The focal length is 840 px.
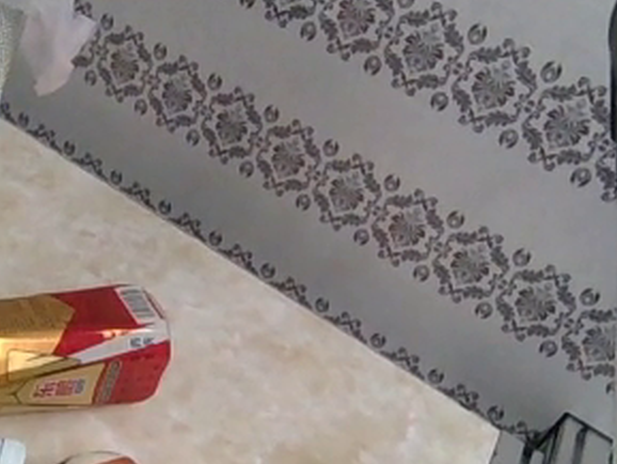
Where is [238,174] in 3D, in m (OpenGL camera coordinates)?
(-0.065, 0.052, -0.780)

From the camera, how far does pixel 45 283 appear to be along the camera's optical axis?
1.944 ft

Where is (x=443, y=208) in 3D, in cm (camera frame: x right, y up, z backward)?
(10.6, 1.7, -72.3)

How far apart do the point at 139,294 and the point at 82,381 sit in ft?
0.23

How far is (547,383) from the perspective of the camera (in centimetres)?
73.7

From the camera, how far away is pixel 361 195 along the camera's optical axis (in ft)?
2.44

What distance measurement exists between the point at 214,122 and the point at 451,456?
354 millimetres

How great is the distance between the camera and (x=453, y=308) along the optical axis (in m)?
0.75

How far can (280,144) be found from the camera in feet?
2.48

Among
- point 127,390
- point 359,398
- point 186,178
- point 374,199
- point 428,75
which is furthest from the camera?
point 186,178

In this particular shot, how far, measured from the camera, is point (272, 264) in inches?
31.34

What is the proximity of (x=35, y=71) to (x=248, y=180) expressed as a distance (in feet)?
1.23

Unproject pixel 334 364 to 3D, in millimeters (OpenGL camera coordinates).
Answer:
(19, -103, -659)

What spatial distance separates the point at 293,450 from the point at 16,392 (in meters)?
0.20

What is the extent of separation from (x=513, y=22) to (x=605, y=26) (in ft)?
0.20

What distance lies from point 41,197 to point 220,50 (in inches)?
7.95

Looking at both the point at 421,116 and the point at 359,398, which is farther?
the point at 421,116

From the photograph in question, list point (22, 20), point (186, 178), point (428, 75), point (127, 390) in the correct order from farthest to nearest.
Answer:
1. point (186, 178)
2. point (428, 75)
3. point (127, 390)
4. point (22, 20)

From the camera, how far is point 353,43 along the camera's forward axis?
27.82 inches

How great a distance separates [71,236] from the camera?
0.65m

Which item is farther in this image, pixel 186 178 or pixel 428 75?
pixel 186 178

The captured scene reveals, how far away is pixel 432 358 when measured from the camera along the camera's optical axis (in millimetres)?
767

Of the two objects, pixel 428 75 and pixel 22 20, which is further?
pixel 428 75
